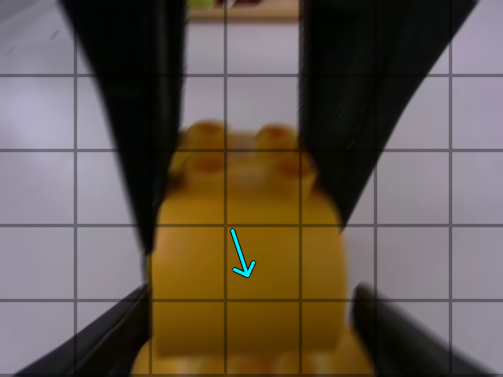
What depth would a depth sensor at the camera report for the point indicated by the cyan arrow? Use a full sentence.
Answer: The point indicated by the cyan arrow is at a depth of 5.2 centimeters.
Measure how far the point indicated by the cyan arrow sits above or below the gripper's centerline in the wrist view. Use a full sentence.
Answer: For the arm to point straight at the point indicated by the cyan arrow, its up/down shift in the gripper's own frame is 3.7 centimeters up.
